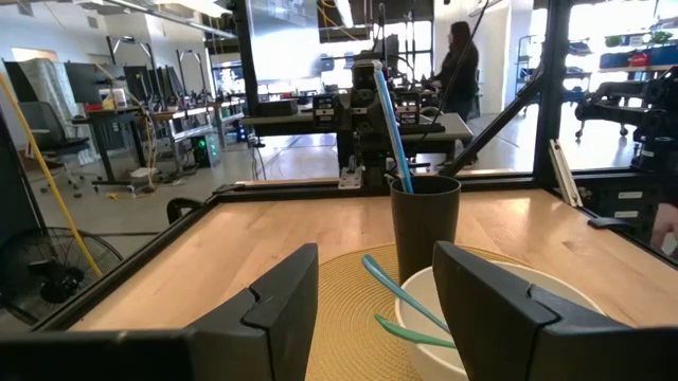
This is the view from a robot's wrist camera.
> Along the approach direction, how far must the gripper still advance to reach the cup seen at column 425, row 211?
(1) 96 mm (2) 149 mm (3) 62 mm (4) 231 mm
4
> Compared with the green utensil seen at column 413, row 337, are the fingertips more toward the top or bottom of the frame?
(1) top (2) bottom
1
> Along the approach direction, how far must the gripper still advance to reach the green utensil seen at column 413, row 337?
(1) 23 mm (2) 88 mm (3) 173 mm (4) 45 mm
2
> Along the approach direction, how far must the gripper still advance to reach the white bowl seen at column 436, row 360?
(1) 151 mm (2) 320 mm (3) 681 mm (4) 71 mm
4
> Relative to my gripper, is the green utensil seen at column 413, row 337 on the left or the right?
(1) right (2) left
1
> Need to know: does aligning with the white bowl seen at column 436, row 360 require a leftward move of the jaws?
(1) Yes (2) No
2
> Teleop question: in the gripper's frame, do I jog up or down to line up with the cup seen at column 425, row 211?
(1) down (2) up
1
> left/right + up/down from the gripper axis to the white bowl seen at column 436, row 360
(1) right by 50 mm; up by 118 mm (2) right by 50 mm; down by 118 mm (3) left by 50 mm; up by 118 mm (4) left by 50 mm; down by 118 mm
2
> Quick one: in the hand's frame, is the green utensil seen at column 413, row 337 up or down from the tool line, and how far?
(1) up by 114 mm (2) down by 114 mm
2
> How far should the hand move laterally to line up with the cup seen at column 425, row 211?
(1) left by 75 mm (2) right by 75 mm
2
